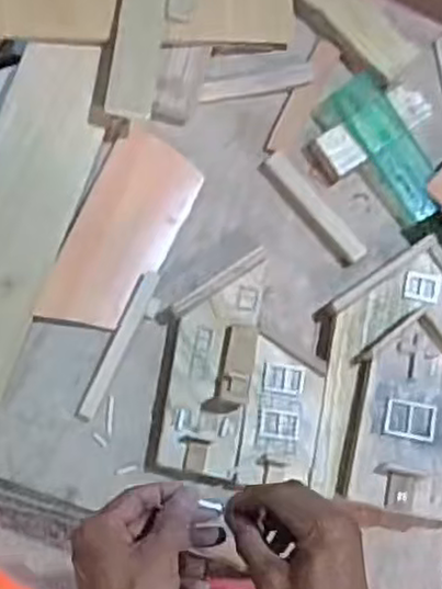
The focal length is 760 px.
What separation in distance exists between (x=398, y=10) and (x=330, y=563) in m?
0.55

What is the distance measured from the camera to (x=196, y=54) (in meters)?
0.72

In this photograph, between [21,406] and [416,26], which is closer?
[21,406]

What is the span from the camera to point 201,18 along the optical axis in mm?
726

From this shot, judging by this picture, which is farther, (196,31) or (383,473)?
(196,31)

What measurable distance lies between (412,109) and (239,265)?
0.23 metres

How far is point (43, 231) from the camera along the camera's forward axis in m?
0.66

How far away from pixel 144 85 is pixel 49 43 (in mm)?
86

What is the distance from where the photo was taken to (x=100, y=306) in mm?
656

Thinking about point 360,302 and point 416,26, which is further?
point 416,26

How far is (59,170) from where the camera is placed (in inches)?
26.52

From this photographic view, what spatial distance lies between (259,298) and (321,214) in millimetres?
106

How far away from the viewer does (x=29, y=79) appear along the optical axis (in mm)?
674

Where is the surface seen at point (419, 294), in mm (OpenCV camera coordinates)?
(176, 2, 682)

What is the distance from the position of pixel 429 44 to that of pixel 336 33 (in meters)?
0.10

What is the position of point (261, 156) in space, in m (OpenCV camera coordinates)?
(0.037, -0.123, 0.721)

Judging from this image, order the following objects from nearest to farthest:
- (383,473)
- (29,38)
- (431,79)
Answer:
(383,473) → (29,38) → (431,79)

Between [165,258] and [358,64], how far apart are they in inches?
10.24

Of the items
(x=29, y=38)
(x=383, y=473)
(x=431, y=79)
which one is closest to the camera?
(x=383, y=473)

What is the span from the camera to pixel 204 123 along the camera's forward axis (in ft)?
2.36

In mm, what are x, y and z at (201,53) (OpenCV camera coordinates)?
(-18, -213, 725)

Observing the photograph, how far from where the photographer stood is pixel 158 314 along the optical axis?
2.175 ft

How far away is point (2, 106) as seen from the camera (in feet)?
2.21
